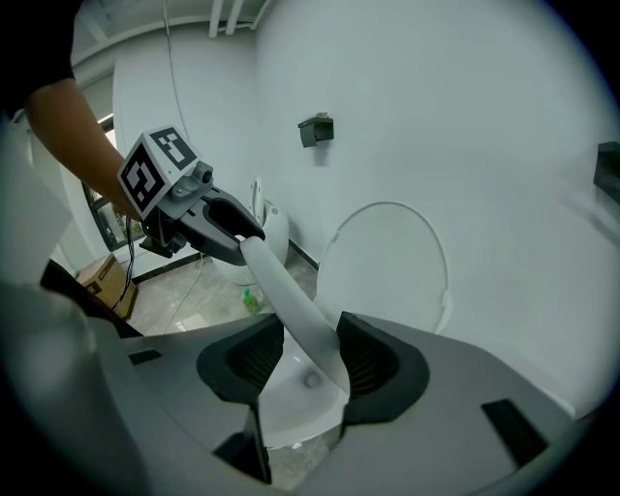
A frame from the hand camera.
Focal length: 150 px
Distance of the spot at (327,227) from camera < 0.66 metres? No.
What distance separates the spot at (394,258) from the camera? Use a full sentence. In camera coordinates, the spot at (394,258) has a depth of 0.278 metres.
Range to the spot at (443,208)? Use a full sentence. In camera coordinates, the spot at (443,208) has a depth of 0.376 metres.
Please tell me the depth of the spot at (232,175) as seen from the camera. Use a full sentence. The distance from the camera to the spot at (232,175) is 1.425 metres.
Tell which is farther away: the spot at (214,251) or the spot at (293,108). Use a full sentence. Of the spot at (214,251) and the spot at (293,108), the camera is farther from the spot at (293,108).
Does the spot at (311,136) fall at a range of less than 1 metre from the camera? Yes.
